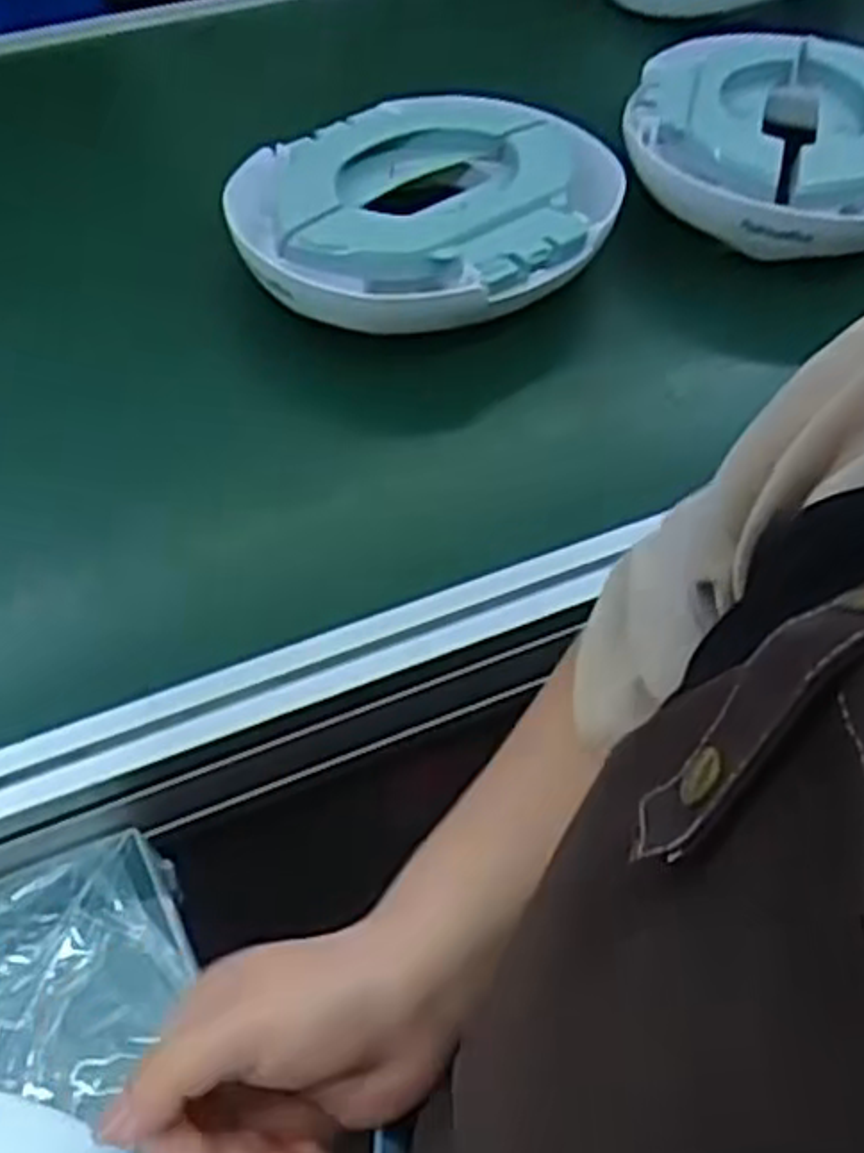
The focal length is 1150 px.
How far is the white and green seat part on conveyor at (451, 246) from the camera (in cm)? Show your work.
Edge pixels: (253, 277), (616, 157)
Physical size ≈ 28.6 cm
Size in pixels = √((616 - 253)² + (277 - 157)²) = 382 px
Distance from the camera = focal length × physical size / size in pixels = 1150 × 28.6 / 382 = 86.1 cm
